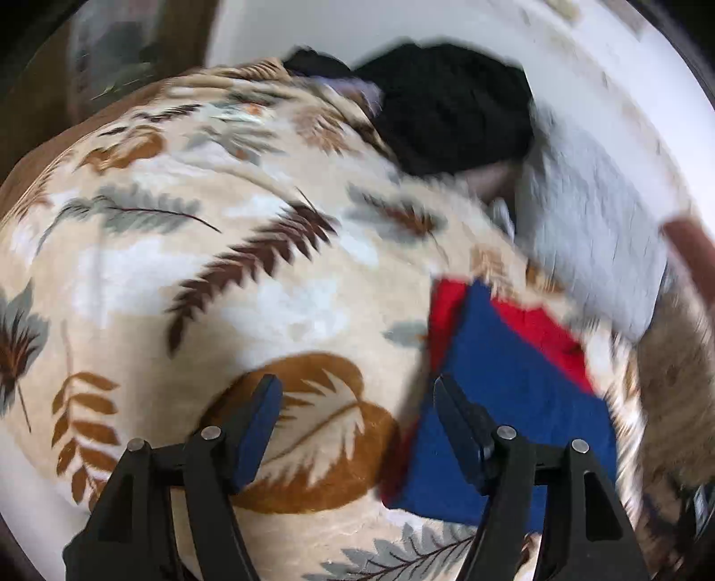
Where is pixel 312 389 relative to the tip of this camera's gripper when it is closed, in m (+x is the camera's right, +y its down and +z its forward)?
(-0.030, 0.022, 0.052)

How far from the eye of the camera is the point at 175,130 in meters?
0.273

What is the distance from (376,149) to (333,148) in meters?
0.104

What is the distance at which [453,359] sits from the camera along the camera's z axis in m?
0.212

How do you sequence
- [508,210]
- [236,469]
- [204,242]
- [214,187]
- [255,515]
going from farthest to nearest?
[508,210], [214,187], [204,242], [255,515], [236,469]

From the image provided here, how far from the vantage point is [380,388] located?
0.205 meters

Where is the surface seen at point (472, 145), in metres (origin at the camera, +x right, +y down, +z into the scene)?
(0.227, -0.314, 0.432)

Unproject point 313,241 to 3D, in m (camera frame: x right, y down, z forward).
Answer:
(-0.041, -0.063, 0.259)

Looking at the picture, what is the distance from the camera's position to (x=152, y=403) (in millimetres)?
131

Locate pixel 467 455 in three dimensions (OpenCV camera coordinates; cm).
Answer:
(3.6, 4.8, 7.4)

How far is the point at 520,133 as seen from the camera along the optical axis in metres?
0.417

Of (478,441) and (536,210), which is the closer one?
(478,441)

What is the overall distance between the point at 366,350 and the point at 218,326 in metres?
0.115

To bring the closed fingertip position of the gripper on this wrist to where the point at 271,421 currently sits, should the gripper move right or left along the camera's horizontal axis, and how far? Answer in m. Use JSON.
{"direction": "left", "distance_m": 0.033}

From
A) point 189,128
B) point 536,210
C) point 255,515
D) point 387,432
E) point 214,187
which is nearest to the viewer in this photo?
point 255,515

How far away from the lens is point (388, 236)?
1.016 feet

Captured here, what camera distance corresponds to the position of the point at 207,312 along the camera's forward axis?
0.594 ft

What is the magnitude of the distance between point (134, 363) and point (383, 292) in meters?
0.219

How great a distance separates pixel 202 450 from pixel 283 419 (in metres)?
0.105

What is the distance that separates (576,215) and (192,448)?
0.589 m

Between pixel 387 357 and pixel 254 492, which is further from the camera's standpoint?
pixel 387 357

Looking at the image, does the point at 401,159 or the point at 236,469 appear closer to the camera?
the point at 236,469

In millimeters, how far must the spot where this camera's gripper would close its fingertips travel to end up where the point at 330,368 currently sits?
69

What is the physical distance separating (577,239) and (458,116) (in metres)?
0.323

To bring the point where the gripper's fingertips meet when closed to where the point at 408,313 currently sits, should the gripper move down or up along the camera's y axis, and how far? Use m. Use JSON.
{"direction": "up", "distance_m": 0.029}

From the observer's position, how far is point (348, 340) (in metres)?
0.215

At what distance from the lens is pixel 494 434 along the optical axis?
0.072 metres
